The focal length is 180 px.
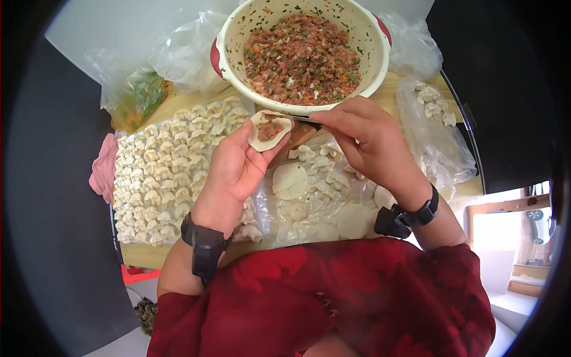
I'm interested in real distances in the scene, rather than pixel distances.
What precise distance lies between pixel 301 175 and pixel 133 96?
0.51 m

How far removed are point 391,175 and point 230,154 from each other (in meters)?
0.19

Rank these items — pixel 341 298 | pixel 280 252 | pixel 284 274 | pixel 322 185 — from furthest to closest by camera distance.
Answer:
pixel 322 185 → pixel 280 252 → pixel 284 274 → pixel 341 298

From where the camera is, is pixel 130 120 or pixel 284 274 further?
pixel 130 120

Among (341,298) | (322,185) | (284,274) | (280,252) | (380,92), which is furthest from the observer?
(380,92)

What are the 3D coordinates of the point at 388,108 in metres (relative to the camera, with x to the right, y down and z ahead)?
(0.239, -0.161, 0.353)

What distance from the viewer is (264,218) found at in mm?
320

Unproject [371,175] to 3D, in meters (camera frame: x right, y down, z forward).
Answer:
(0.100, -0.004, 0.196)

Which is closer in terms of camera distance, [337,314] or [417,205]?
[337,314]

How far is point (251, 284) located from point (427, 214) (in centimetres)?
25.0

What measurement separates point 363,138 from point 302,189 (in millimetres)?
189

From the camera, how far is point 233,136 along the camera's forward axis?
0.23 meters

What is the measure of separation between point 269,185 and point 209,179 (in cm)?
13.8

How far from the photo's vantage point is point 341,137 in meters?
0.21

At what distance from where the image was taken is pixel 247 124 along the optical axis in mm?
249

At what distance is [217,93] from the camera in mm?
394

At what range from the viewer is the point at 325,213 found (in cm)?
33.4

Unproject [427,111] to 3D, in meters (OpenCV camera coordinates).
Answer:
(0.362, -0.170, 0.334)

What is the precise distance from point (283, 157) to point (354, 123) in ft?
0.61

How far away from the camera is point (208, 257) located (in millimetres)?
175

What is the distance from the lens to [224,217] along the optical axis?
0.741 ft

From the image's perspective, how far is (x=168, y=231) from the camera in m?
0.32

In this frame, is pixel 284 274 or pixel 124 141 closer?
pixel 284 274
